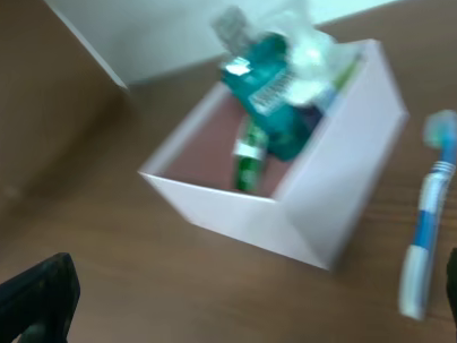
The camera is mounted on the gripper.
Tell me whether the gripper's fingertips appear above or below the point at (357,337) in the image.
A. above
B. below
A. above

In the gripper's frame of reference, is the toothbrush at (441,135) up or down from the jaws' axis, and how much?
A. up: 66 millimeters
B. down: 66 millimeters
B. down: 66 millimeters

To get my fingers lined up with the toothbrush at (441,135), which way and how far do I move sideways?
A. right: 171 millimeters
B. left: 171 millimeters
A. right: 171 millimeters

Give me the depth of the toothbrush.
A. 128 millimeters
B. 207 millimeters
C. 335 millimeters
C. 335 millimeters

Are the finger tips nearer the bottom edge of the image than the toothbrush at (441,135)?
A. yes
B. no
A. yes

